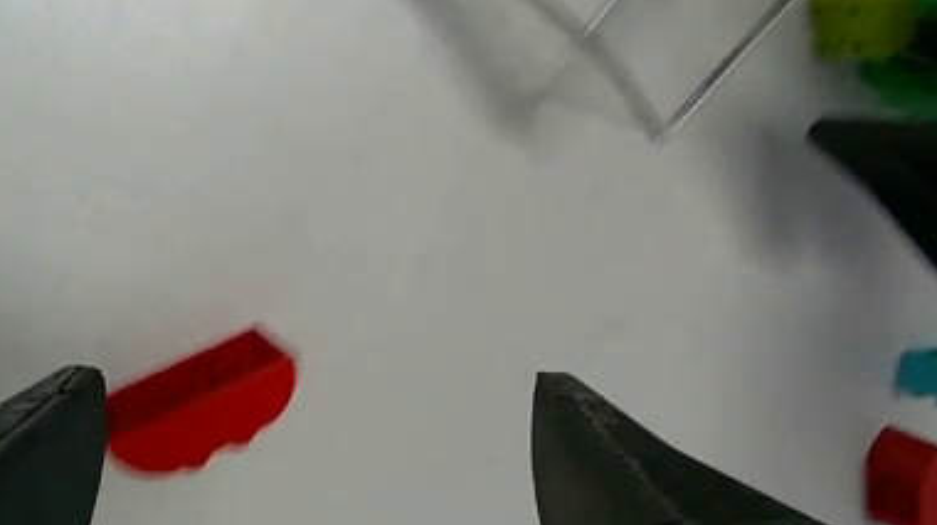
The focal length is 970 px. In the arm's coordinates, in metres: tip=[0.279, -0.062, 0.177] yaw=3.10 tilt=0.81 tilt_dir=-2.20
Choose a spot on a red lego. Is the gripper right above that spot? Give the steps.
Red lego: at (200, 402)
Where the gripper would land: (55, 227)
Offset right in the picture ≈ 0.033 m
Offset up in the picture ≈ -0.052 m
Picture right, in the arm's axes = (cos(yaw), sin(yaw)) = (cos(3.10), sin(3.10)) = (-0.999, 0.042)
Picture up, in the arm's axes = (-sin(yaw), cos(yaw)) = (-0.042, -0.999)
Move = offset right · picture right + offset up · picture up = 0.033 · (-0.999, 0.042) + (-0.052) · (-0.042, -0.999) = (-0.031, 0.053) m
Goal = tip + move = (0.279, -0.062) + (-0.031, 0.053) = (0.248, -0.009) m
Distance to move = √((-0.031)² + 0.053²) = 0.061 m
Lined up (within 0.02 m)? 0.061 ≥ 0.02, so no
